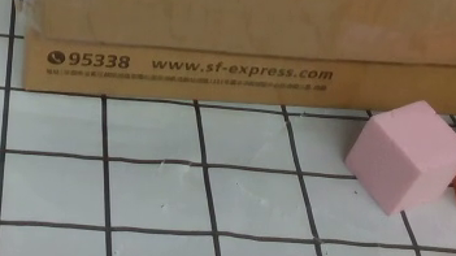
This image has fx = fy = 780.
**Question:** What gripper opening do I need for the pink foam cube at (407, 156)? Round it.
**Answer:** about 2 in

